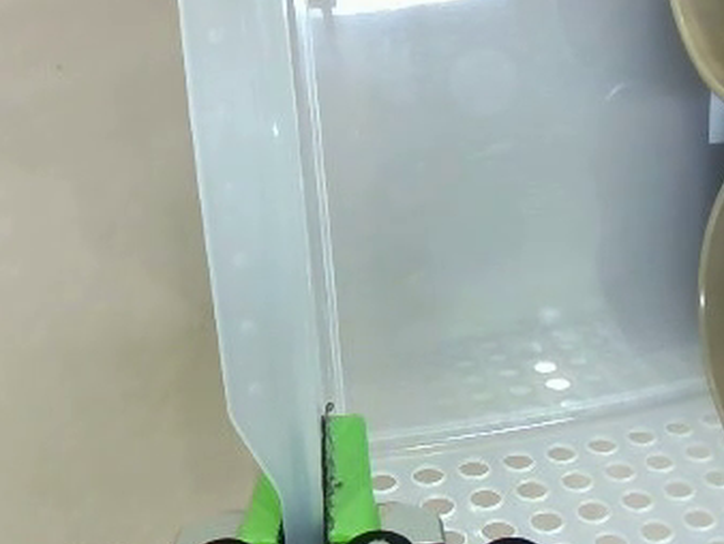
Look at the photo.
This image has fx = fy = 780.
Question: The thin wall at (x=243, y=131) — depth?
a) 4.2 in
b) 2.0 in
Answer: a

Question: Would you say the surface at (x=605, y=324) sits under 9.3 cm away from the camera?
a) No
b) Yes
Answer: a

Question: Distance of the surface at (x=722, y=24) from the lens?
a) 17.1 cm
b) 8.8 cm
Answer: a

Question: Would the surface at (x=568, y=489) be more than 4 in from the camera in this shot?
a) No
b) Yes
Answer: b

